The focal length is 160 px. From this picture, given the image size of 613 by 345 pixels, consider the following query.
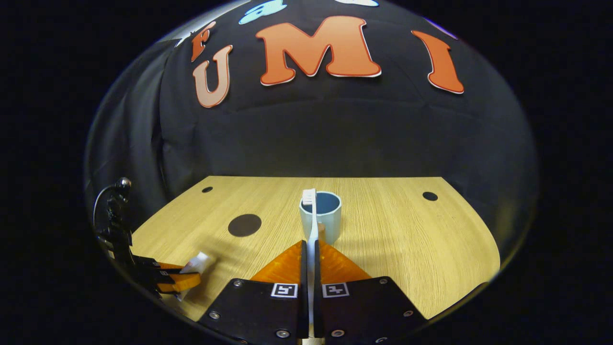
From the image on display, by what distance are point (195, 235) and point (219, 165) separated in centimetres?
48.8

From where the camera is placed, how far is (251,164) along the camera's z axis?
0.630 m

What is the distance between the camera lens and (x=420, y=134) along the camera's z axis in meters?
0.376

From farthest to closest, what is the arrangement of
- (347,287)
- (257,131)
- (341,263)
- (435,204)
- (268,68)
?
(257,131) → (268,68) → (435,204) → (341,263) → (347,287)

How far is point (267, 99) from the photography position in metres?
0.442

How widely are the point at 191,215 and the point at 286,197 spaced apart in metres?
0.343

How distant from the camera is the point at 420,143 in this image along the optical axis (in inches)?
15.42

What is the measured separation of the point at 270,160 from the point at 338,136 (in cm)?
28.4

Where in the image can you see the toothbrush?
[312,225]

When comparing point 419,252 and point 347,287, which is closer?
point 347,287

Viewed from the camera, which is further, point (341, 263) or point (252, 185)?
point (252, 185)

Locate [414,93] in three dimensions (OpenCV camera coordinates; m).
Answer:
(0.311, -0.278, 0.302)

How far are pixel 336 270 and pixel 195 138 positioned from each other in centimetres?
89.0

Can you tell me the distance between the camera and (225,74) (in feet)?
1.304

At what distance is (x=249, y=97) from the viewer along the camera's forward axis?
0.448m

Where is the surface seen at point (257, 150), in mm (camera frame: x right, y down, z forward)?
(-199, -118, 580)

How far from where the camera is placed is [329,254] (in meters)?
0.114

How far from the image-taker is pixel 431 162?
415mm
